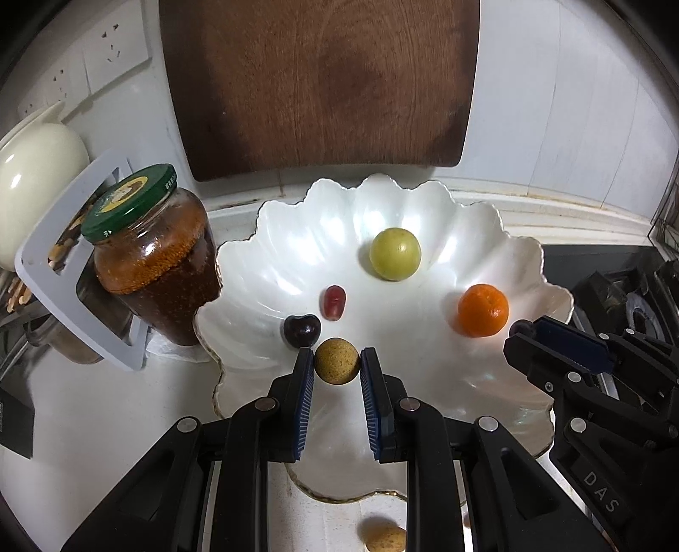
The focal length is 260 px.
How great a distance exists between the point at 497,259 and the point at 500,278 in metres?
0.020

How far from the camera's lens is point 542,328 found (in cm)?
11.2

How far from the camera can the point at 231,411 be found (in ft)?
0.385

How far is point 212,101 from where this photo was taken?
15.9 cm

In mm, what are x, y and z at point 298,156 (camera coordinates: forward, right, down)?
(213, -34, -119)

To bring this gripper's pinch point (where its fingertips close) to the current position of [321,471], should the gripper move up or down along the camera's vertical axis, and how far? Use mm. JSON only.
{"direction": "down", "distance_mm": 57}

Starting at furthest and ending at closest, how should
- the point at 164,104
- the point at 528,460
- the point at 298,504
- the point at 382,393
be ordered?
the point at 164,104 → the point at 298,504 → the point at 382,393 → the point at 528,460

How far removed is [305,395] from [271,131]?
0.678ft

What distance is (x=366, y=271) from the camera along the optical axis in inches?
9.91

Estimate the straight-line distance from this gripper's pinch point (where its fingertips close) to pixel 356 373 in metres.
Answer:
0.016

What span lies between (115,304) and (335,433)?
21.3 centimetres

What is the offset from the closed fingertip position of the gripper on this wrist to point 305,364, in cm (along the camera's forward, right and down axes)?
(-2.4, -1.3, -0.3)

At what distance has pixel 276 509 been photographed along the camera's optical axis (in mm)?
131

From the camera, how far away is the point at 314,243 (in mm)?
248

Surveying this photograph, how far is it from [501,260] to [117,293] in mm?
327

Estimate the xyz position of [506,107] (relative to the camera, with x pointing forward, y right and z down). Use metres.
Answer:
(0.193, 0.191, -0.204)

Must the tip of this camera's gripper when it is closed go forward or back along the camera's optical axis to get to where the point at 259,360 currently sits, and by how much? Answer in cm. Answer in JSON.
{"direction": "forward", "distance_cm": 4.5}

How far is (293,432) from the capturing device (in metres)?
0.070

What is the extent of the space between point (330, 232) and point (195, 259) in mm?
135

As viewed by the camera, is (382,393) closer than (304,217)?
Yes

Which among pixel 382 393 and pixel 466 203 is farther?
pixel 466 203

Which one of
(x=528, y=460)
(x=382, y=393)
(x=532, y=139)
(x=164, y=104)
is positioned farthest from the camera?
(x=532, y=139)

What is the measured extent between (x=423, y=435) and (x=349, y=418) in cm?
11.4

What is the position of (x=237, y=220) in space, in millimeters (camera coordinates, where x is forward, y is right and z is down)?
(281, -115, -79)

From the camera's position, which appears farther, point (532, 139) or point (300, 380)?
point (532, 139)

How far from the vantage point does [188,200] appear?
16.1cm

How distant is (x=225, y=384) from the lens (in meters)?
0.132
